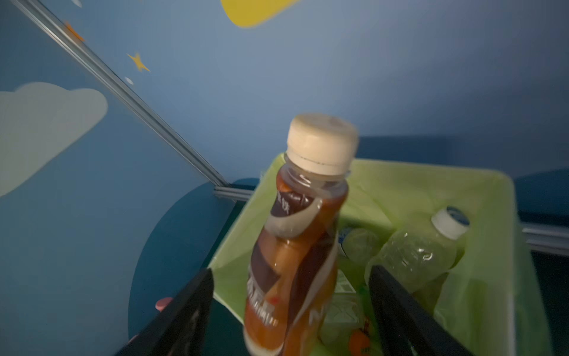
Operator: Looking from the camera, how much further away is the spot at pixel (287, 62) than the spot at pixel (483, 262)? A rough figure will do.
Robot: 5 inches
Operator: Which object, the spot at pixel (420, 144) or the spot at pixel (512, 85), has more distance to the camera?
Robot: The spot at pixel (420, 144)
Operator: What's the camera's distance to the spot at pixel (383, 165)? A rough figure will do.
Robot: 10 inches
Operator: Distance between the spot at pixel (69, 93) and the spot at pixel (489, 102) please
A rough figure will do.
Robot: 33 inches
Operator: How far does the spot at pixel (69, 93) lie from the point of view of this shot? A rough figure will do.
Robot: 20 inches
Operator: depth of the spot at pixel (489, 102)
A rough figure will do.
Robot: 9 inches
Operator: distance from the spot at pixel (512, 85) to the spot at pixel (420, 144)? A rough figure will do.
Robot: 5 inches
